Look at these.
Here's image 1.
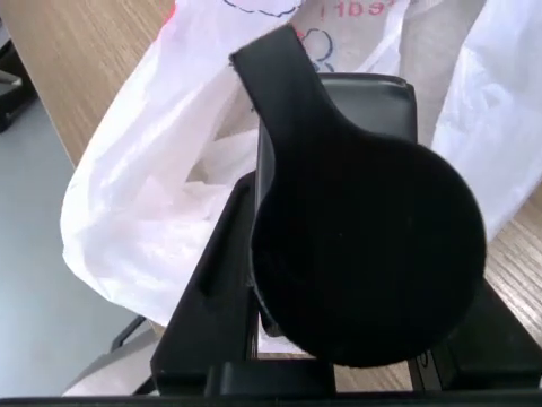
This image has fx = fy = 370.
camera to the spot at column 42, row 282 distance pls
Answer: 1157 mm
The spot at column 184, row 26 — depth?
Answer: 176 mm
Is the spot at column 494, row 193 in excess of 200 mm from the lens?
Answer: no
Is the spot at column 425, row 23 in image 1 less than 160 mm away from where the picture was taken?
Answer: no
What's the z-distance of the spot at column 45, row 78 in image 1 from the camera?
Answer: 331 mm
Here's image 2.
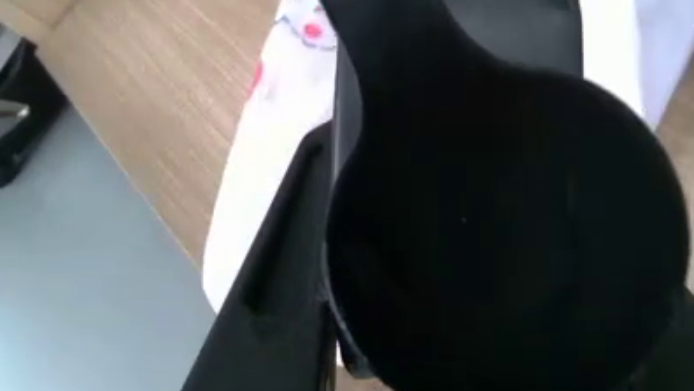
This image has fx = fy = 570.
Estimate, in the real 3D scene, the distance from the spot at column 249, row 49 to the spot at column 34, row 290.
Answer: 1329 mm
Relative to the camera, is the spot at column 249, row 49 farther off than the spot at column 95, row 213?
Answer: no
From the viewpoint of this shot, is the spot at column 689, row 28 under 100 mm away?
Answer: no
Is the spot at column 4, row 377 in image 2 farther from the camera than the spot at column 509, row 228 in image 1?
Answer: yes
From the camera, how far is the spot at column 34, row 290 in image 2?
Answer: 1489 mm
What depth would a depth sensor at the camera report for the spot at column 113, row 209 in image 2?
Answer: 1479 mm
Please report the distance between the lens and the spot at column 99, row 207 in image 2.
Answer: 1499 mm
